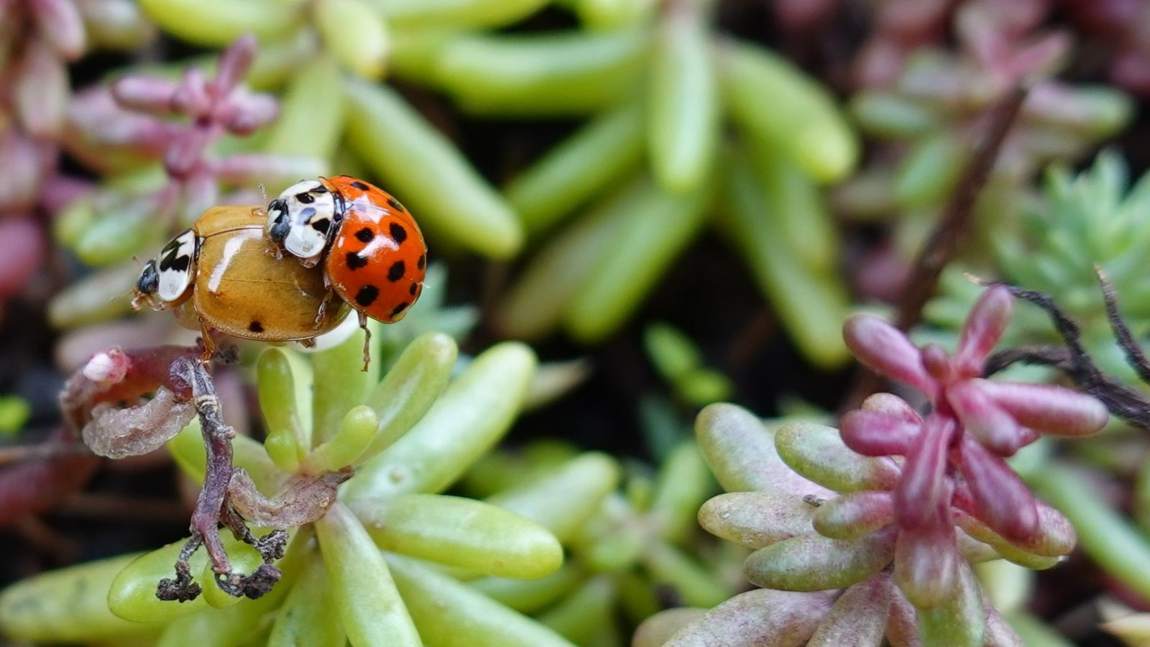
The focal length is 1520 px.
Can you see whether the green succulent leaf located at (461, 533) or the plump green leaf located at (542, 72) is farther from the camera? plump green leaf
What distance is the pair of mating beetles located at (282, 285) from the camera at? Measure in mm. 57
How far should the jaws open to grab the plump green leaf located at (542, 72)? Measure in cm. 0.5
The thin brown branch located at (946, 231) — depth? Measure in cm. 7.0
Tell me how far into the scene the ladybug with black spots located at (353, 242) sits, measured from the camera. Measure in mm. 57
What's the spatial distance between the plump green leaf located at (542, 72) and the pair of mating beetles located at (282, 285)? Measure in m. 0.034
